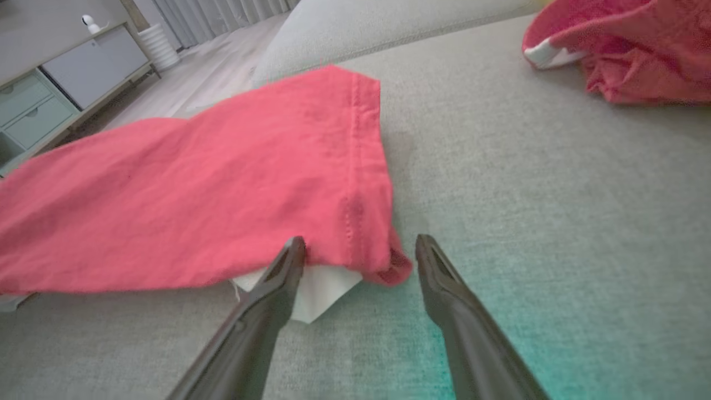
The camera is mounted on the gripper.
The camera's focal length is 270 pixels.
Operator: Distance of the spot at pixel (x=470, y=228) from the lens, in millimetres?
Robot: Roughly 124 millimetres.
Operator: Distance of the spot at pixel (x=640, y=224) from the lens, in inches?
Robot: I'd estimate 4.2 inches.
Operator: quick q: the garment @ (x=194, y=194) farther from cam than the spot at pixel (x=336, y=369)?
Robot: Yes.
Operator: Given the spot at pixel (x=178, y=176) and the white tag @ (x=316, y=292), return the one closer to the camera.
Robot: Going with the white tag @ (x=316, y=292).
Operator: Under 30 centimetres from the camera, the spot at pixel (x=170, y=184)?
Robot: Yes.
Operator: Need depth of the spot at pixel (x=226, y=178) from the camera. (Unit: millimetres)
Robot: Around 130 millimetres.
